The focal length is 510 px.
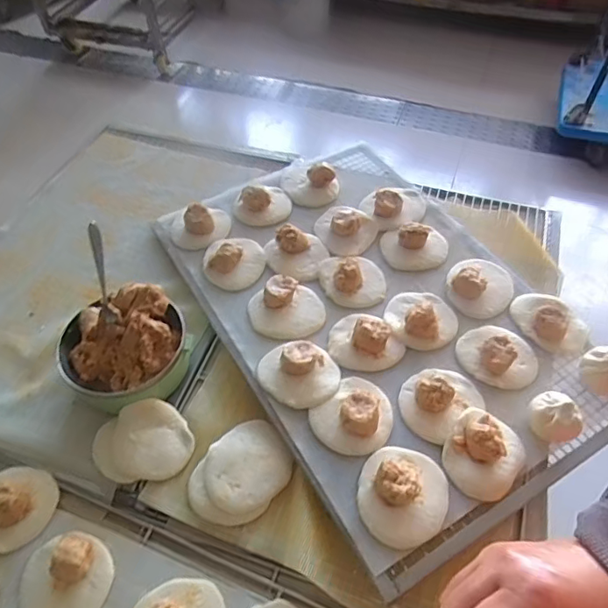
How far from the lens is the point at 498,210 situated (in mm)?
802

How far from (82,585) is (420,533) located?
1.080ft

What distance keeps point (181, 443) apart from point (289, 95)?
228.3 centimetres

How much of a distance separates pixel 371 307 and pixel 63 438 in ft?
1.34

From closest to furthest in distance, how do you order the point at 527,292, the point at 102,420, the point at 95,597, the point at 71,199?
the point at 95,597, the point at 102,420, the point at 527,292, the point at 71,199

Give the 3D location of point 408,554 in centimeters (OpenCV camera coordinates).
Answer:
(9.9, 23.6, 48.4)

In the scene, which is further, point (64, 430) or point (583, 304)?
point (583, 304)

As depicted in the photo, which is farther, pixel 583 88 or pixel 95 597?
pixel 583 88

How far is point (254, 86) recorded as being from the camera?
258.2 centimetres

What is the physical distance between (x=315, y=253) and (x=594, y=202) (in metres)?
1.94

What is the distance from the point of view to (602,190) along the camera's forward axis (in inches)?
86.69

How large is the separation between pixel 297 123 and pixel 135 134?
177.7cm

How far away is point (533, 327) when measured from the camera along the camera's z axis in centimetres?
64.6

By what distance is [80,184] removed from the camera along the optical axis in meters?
0.86

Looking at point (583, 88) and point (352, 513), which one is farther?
point (583, 88)

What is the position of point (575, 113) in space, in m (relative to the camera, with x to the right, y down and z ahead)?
(1.103, -0.775, 2.084)

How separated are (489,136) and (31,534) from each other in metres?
2.38

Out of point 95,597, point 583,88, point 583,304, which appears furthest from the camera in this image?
point 583,88

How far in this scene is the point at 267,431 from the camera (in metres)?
0.58

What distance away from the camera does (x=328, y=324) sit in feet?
2.20

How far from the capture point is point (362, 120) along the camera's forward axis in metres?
2.50

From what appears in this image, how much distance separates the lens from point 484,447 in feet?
1.70

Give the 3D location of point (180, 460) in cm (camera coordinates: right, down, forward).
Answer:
(-13.5, 17.1, 56.2)
